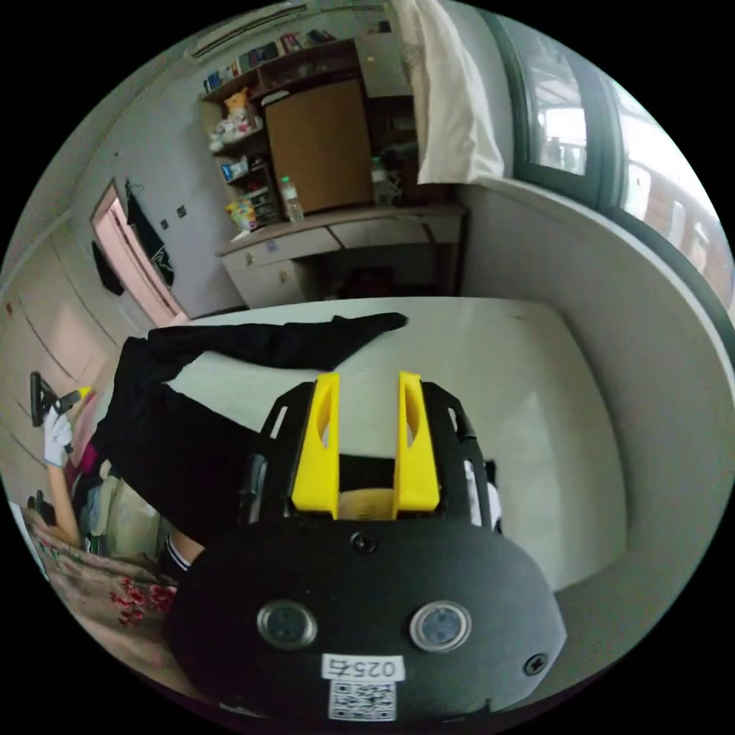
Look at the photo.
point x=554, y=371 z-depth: 29 cm
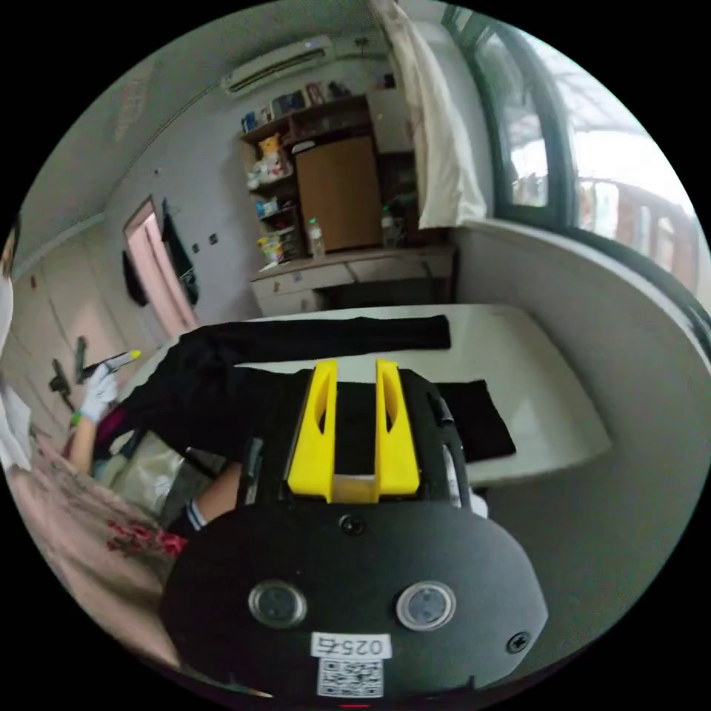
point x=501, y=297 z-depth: 71 cm
